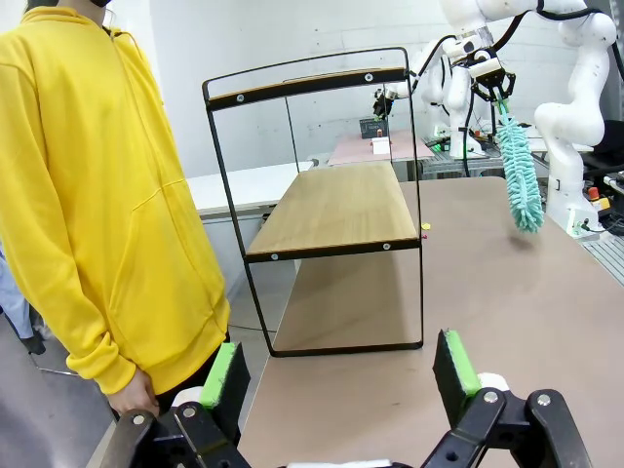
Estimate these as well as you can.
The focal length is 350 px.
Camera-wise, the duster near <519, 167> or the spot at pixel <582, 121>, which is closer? Looks like the duster near <519, 167>.
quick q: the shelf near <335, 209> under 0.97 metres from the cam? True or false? true
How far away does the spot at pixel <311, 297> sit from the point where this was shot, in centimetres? Somewhere near 59 centimetres.
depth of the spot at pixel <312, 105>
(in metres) Somewhere near 3.30 metres.
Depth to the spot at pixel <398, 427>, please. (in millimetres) 335 millimetres.
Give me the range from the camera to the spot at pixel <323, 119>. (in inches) Roughly 132 inches.
